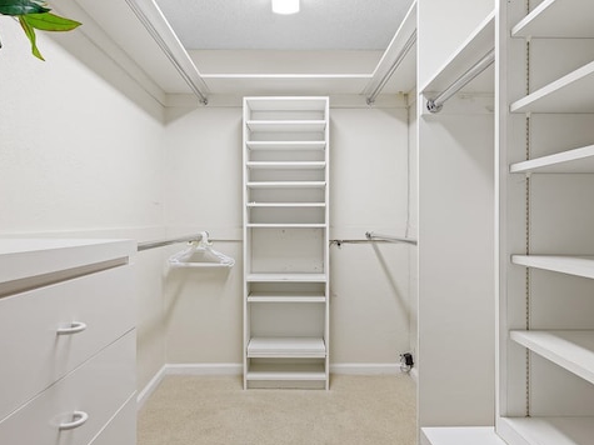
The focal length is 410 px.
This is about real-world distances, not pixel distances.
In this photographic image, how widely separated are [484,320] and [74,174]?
1985mm

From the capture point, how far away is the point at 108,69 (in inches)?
85.8

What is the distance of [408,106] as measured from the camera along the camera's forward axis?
321 cm

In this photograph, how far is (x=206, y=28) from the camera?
2.89 meters

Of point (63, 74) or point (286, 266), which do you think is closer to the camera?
point (63, 74)

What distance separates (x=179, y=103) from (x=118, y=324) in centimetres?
249

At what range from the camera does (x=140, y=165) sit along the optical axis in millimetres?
2656

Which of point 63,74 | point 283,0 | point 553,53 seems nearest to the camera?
point 553,53

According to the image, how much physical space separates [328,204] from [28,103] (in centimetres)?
188

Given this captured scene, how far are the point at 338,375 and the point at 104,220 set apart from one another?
207 centimetres

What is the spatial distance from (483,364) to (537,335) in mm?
973

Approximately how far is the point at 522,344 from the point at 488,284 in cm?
95

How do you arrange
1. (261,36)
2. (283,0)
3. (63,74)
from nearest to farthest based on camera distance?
(63,74)
(283,0)
(261,36)

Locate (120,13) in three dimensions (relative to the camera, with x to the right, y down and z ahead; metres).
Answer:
(-0.80, -0.95, 1.85)

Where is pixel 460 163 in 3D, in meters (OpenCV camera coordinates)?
(0.76, -0.27, 1.89)

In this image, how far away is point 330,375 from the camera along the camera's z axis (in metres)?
3.12

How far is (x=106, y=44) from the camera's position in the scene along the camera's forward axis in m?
2.12

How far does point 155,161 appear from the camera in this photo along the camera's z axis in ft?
9.76

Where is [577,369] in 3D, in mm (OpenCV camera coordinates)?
(568, 298, 825)

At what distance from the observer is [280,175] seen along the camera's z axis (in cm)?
320

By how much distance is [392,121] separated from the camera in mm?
3233

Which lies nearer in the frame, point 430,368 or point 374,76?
point 430,368

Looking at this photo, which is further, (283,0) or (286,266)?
(286,266)
